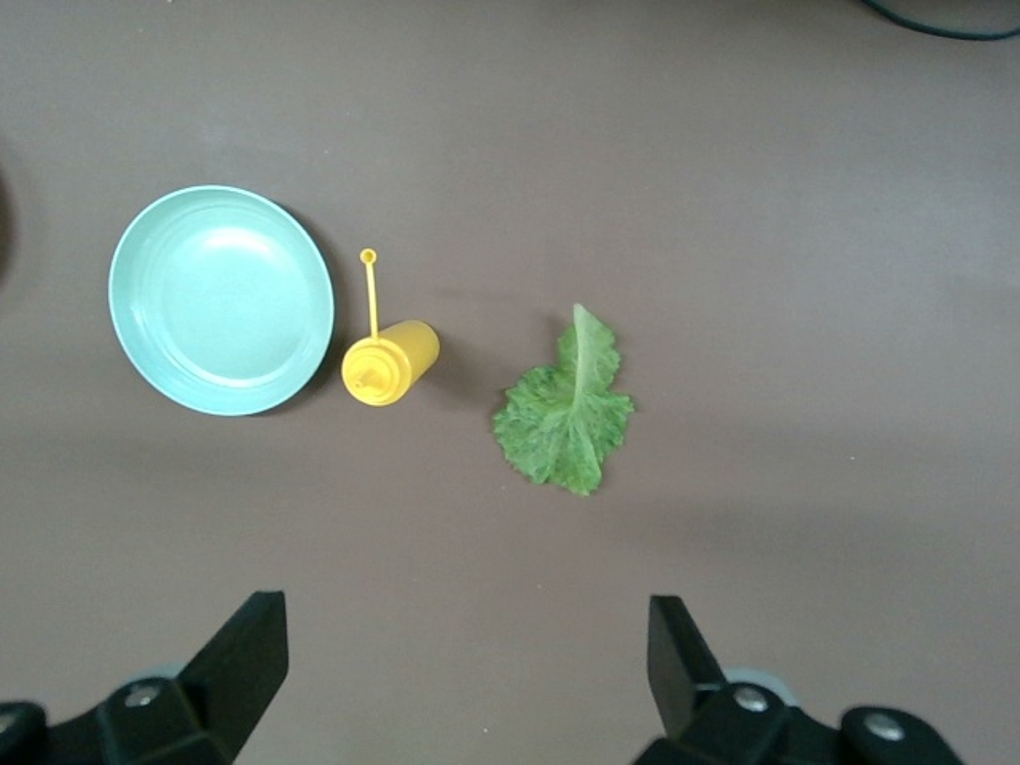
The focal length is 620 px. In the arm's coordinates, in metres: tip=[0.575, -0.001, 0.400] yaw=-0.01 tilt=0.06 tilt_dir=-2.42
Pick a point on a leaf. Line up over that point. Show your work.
Leaf: at (561, 423)
Going straight down, the gripper lands at: (516, 383)
Error right in the picture ≈ 0.040 m
Error up in the picture ≈ -0.034 m
Picture right, in the arm's axes = (cos(yaw), sin(yaw)) = (cos(-0.01), sin(-0.01)) = (1.000, -0.010)
Picture up, in the arm's axes = (-sin(yaw), cos(yaw)) = (0.010, 1.000)
Move = error right · picture right + error up · picture up = 0.040 · (1.000, -0.010) + (-0.034) · (0.010, 1.000) = (0.040, -0.034) m
Goal = tip + move = (0.575, -0.001) + (0.040, -0.034) = (0.615, -0.035) m
Length of the move = √(0.040² + (-0.034)²) = 0.052 m
Lined up already (within 0.02 m)? 0.052 ≥ 0.02, so no
